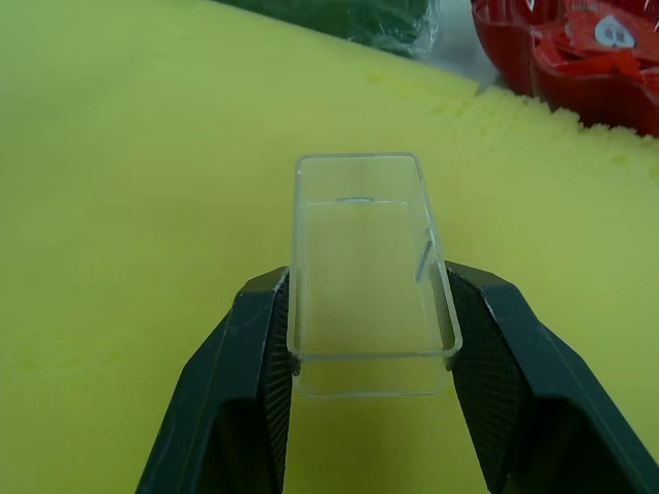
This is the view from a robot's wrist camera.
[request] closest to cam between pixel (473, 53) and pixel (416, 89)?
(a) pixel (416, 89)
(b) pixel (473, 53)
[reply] (a) pixel (416, 89)
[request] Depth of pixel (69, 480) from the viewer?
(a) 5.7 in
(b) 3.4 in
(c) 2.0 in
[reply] (b) 3.4 in
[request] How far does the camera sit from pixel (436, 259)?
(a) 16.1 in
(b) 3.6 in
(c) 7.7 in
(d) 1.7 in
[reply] (b) 3.6 in
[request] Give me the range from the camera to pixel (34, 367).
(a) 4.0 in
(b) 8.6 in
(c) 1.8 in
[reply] (a) 4.0 in
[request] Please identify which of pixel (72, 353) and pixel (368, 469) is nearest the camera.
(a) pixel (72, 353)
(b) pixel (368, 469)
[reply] (b) pixel (368, 469)
